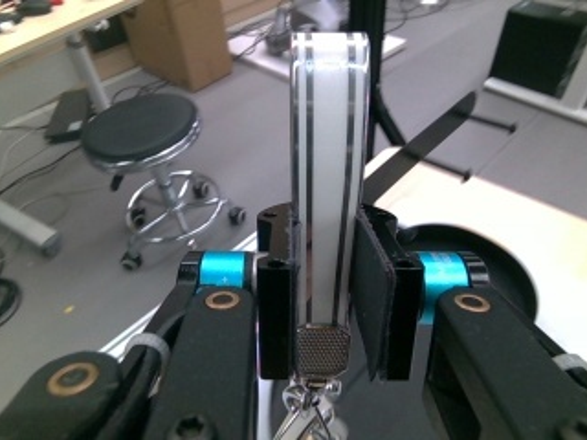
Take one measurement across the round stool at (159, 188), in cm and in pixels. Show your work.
Physical span ≈ 44.2 cm
Opposite edges: (130, 99), (177, 240)
Apparent span = √((177 − 130)² + (240 − 99)²) = 149 px
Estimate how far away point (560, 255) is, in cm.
43.7
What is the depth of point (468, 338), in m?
0.062
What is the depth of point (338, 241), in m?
0.094
